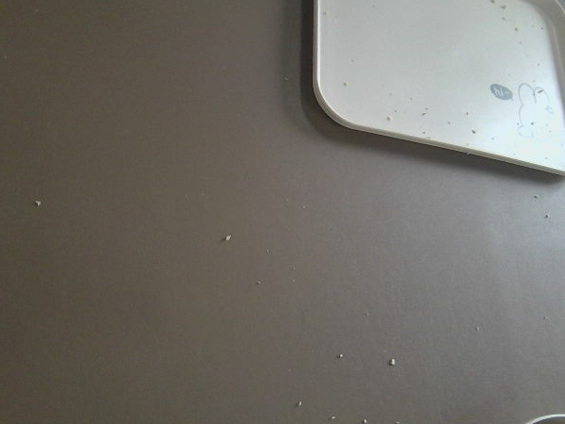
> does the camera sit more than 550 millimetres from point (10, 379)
No.
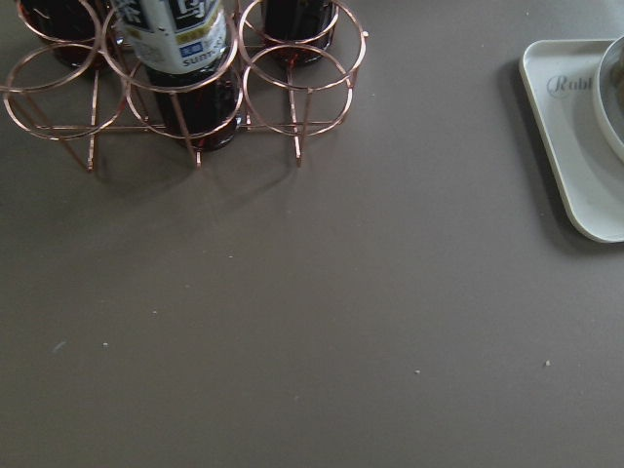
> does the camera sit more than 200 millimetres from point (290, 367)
Yes.
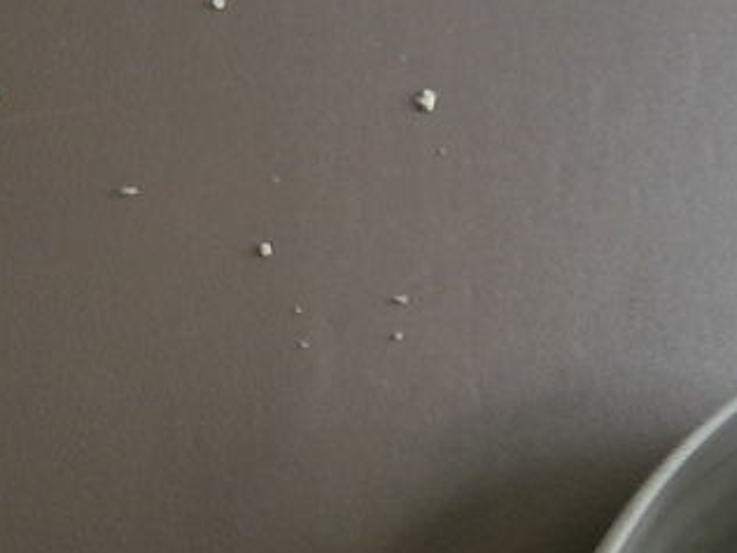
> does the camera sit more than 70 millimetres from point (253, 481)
Yes.
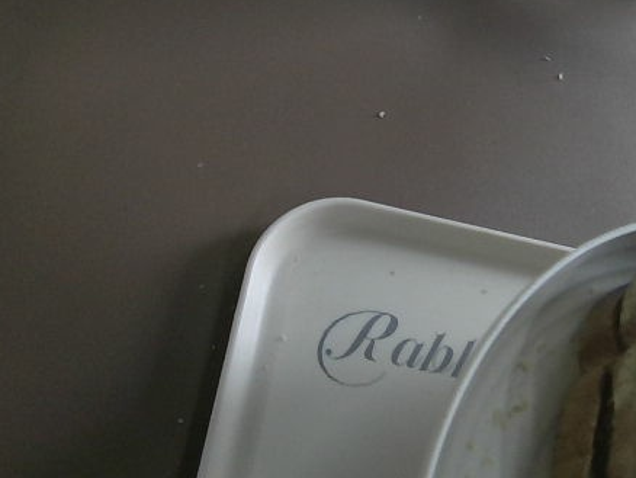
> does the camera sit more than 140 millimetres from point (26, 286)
Yes.
